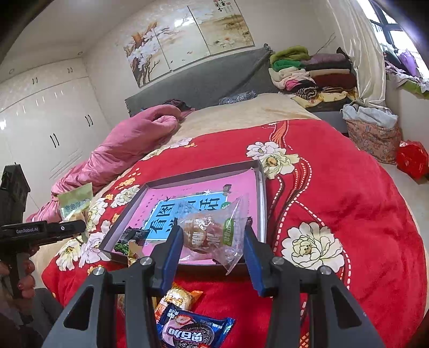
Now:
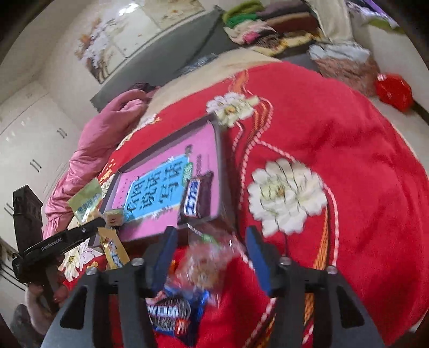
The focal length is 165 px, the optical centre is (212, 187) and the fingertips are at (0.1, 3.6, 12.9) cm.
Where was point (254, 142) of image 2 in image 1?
[292, 200]
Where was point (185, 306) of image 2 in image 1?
[209, 333]
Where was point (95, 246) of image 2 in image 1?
[105, 250]
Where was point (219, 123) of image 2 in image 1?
[262, 172]
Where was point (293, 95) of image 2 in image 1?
[330, 162]
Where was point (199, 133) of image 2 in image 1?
[240, 176]
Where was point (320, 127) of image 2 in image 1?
[348, 199]
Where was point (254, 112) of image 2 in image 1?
[294, 170]
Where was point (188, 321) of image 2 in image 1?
[210, 345]
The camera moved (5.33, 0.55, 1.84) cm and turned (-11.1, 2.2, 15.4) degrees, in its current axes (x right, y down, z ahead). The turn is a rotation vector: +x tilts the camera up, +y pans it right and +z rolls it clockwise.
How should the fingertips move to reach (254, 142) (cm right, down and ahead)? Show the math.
In image 1: (292, 200)
Lens distortion: too large to triangulate
Depth ≈ 21.2 cm
Right of the camera ≈ 5.7 cm
Down from the camera ≈ -6.1 cm
From the fingertips = (right, down, depth) - fingertips = (5.7, -6.1, 21.2) - (0.1, 3.6, 12.9) = (5.6, -9.7, 8.3) cm
Would closing now pinch that exact spot? no
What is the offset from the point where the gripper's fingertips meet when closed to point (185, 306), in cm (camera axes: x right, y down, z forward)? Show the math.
In image 1: (209, 333)
Lens distortion: too large to triangulate
Depth ≈ 12.3 cm
Right of the camera ≈ -2.6 cm
Down from the camera ≈ 11.2 cm
From the fingertips = (right, down, depth) - fingertips = (-2.6, 11.2, 12.3) - (0.1, 3.6, 12.9) = (-2.7, 7.6, -0.6) cm
Would closing now pinch that exact spot? no
